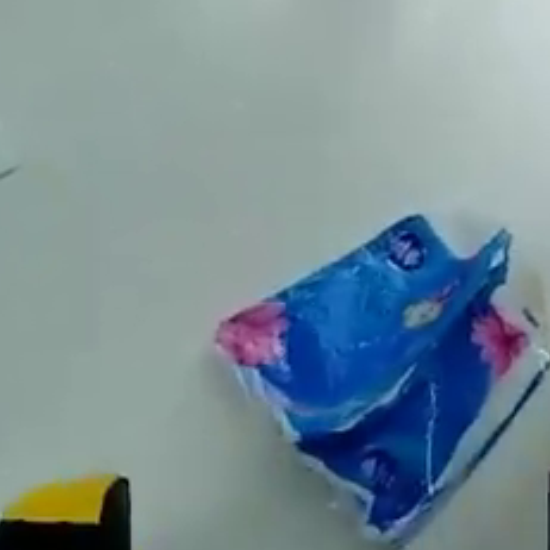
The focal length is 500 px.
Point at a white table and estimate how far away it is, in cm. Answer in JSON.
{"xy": [158, 27], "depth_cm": 33.6}
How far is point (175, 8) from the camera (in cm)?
36.0
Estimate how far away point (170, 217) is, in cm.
23.3
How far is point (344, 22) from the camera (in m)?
0.40
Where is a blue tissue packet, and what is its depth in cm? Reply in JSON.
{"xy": [384, 367], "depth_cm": 18.4}
